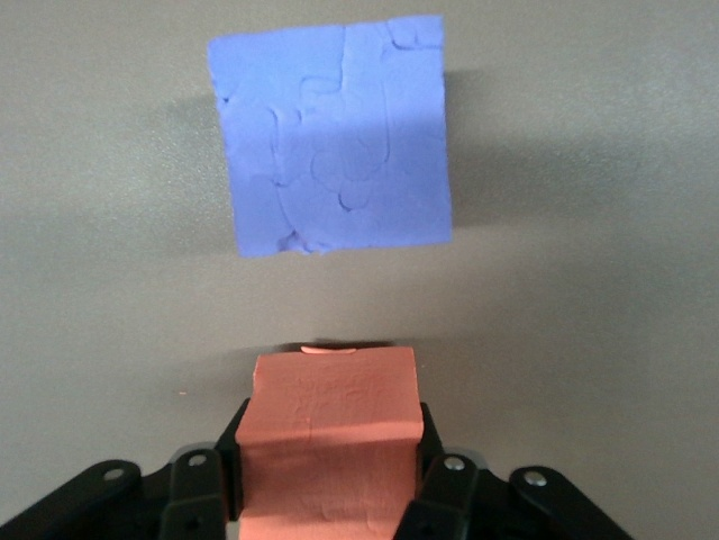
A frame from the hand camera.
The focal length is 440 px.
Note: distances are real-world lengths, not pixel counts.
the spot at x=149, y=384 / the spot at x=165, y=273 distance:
0.052 meters.
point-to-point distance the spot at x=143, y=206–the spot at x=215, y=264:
0.037 meters.
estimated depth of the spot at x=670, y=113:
0.165 meters.
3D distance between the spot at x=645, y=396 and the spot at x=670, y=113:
0.120 meters.
